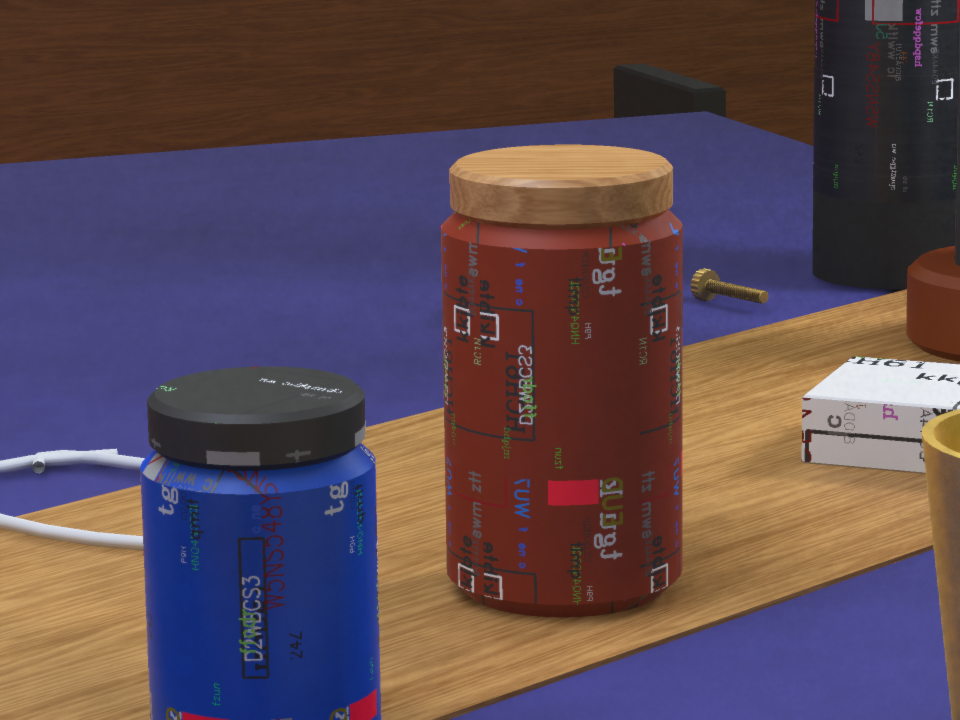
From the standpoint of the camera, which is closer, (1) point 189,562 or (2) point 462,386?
(1) point 189,562

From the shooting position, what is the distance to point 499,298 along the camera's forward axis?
0.941m

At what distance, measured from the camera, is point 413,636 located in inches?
37.33

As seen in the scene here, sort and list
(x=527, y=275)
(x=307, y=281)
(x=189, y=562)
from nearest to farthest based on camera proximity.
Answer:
(x=189, y=562) < (x=527, y=275) < (x=307, y=281)

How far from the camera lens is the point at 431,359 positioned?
1311mm

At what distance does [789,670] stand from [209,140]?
4.005 metres

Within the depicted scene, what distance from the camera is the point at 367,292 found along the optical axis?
1444mm

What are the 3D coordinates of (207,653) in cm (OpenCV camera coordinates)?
(-7.1, 7.7, 81.9)

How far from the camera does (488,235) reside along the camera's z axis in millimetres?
942

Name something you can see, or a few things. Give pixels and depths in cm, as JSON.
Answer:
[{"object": "bolt", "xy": [712, 286], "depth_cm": 140.8}]

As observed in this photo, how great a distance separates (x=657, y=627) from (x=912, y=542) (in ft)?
0.407

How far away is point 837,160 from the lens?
4.678 ft

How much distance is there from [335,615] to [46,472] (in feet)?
1.132

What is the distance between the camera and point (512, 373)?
944mm

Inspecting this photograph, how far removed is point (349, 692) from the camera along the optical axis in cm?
83.1

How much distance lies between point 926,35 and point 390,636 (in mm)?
554

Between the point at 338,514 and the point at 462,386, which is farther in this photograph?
the point at 462,386

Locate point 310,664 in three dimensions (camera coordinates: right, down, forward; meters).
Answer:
(-0.044, 0.080, 0.821)
